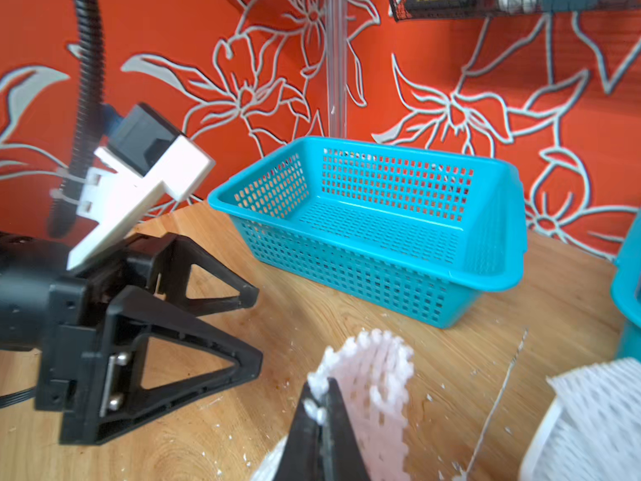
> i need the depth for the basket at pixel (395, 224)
47.9 centimeters.
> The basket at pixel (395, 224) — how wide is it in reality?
33.8 centimeters.
